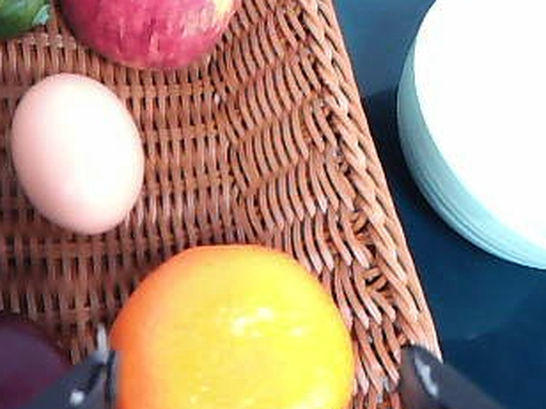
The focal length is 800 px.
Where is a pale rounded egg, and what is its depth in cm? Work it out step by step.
Location: (77, 144)
Edge pixels: (77, 75), (77, 231)
Size in the image = 231 − 75 = 156 px
True size ≈ 5.6 cm
Distance from the camera = focal length × true size / size in the image = 800 × 5.6 / 156 = 28.7 cm
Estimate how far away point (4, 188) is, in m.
0.292
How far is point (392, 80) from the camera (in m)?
0.392
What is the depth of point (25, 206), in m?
0.292
